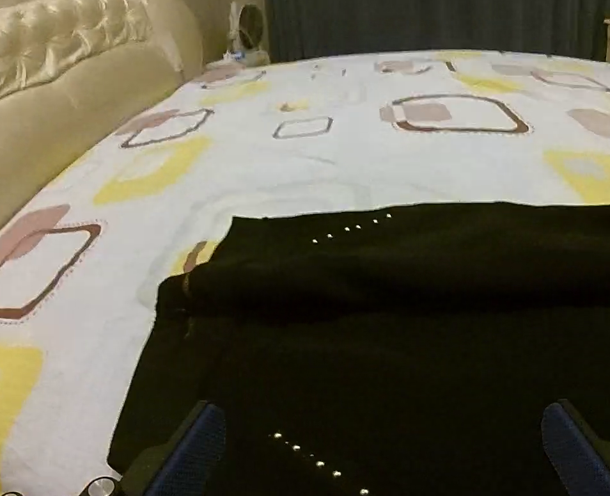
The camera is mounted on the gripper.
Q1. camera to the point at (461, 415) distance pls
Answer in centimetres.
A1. 20.2 cm.

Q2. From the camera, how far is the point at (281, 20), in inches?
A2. 107.1 in.

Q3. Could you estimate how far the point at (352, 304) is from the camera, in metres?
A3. 0.287 m.

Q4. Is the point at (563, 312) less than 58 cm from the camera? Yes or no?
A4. Yes.

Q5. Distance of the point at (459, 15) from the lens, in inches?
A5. 94.7 in.

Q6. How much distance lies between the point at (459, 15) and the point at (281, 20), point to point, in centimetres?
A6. 135.0 cm.

